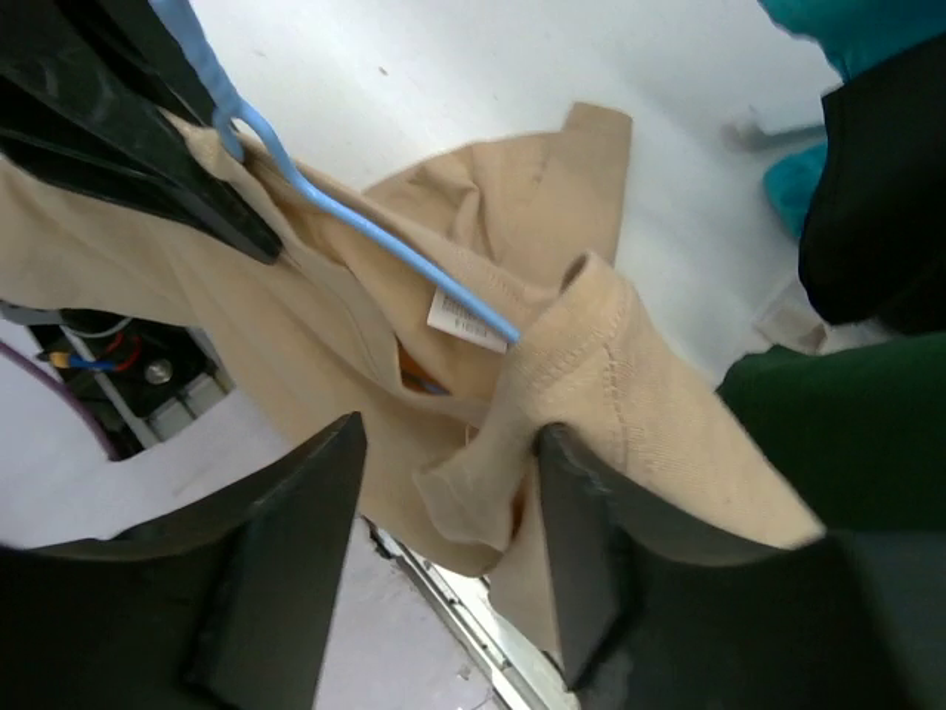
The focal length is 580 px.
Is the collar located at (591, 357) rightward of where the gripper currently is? Yes
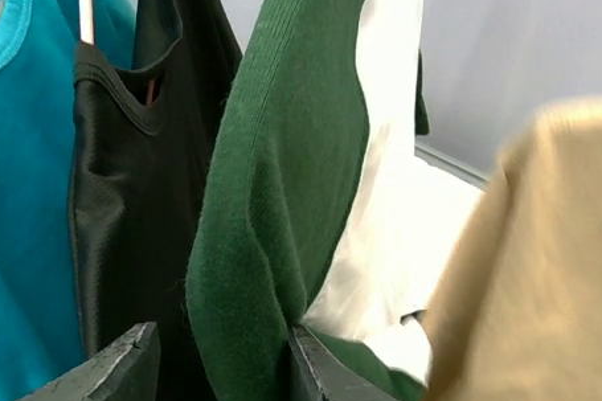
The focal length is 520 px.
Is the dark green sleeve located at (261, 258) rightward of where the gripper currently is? Yes
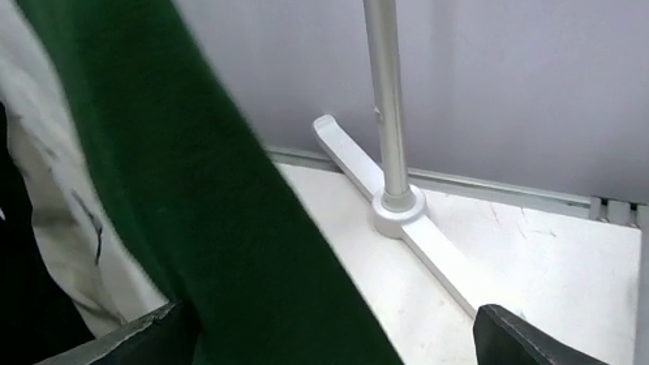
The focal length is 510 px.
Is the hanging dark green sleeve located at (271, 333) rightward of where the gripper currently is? No
